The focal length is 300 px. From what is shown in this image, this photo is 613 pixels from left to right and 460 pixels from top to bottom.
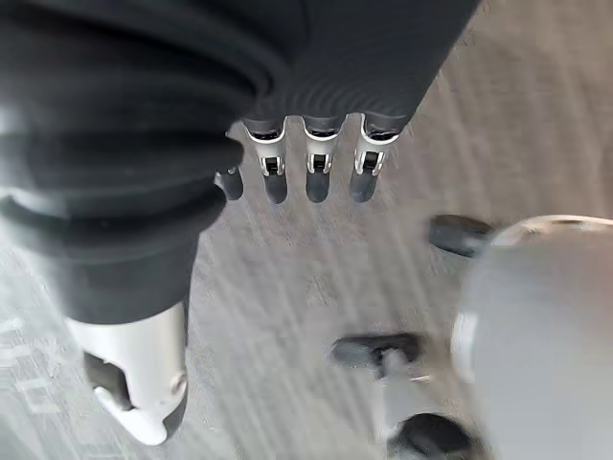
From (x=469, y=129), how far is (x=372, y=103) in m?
0.572

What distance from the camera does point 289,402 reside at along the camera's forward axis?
78.4 cm

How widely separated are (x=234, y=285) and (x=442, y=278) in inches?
18.17

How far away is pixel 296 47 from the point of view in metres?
0.064

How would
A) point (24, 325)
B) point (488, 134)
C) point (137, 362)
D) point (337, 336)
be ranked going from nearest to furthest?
point (137, 362) < point (488, 134) < point (337, 336) < point (24, 325)

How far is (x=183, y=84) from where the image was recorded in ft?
0.171

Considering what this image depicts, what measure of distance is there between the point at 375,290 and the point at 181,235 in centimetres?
62.6

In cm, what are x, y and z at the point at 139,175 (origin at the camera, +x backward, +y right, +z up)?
(-5.2, -2.6, 1.2)

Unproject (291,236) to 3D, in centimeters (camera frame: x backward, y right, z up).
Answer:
(-66.2, -0.1, 2.2)

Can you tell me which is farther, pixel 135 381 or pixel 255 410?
pixel 255 410

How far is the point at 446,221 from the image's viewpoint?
588mm

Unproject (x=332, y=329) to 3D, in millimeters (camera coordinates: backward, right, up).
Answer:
(-697, 94, -192)

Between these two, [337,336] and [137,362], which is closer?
[137,362]

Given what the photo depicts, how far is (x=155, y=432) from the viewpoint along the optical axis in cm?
8.3

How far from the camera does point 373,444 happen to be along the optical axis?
751 mm

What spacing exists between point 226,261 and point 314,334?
27.3 cm

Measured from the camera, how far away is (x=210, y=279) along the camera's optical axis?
0.742 meters

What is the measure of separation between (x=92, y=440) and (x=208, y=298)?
2.811 feet

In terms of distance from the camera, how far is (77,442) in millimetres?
1142

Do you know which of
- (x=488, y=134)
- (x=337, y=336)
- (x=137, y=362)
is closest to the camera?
(x=137, y=362)

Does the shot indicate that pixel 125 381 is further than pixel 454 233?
No

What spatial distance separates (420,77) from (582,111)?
66.5 centimetres

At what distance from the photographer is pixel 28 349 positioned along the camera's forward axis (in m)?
1.047
